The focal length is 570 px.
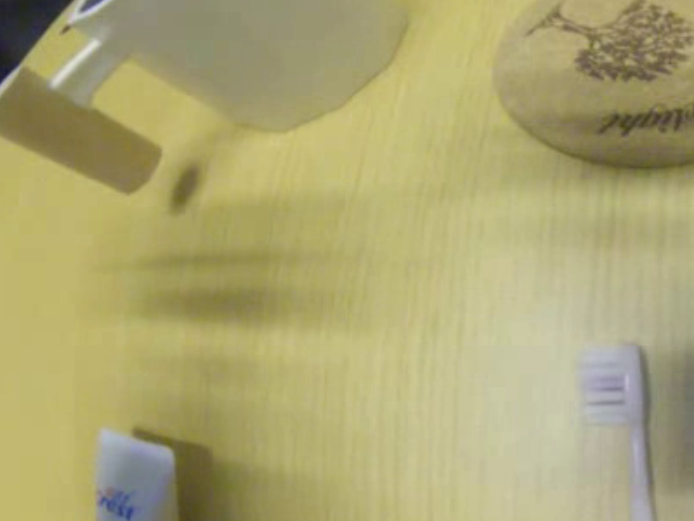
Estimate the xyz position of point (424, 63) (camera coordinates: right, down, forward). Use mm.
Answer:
(18, -75, 179)

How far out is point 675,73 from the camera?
0.429 feet

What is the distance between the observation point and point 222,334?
18.0 cm

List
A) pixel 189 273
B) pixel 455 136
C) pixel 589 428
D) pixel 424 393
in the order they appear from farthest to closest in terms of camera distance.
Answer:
pixel 189 273 → pixel 455 136 → pixel 424 393 → pixel 589 428

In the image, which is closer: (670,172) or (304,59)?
(670,172)

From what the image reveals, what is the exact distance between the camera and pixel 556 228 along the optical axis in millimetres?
135

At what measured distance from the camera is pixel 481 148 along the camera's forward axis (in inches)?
6.08

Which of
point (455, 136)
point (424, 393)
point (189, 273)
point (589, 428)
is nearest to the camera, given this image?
point (589, 428)

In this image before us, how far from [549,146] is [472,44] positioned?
0.06m

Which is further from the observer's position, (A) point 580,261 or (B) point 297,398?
(B) point 297,398

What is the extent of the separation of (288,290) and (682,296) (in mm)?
112

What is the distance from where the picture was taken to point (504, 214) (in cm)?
14.3

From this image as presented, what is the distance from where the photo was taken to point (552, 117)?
143mm

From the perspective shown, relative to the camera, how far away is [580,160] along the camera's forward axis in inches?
5.45

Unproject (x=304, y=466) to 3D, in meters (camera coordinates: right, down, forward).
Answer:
(-0.015, 0.063, 0.150)

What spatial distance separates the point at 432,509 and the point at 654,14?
176mm

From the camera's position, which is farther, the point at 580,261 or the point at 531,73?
the point at 531,73

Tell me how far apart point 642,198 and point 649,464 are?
0.249 feet

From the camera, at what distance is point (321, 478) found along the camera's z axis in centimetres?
14.6

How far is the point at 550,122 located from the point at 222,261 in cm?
11.4

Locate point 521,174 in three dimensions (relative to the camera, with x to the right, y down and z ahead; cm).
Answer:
(4.5, -2.7, 14.5)

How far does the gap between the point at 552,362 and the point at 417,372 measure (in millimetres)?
36

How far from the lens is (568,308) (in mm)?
126
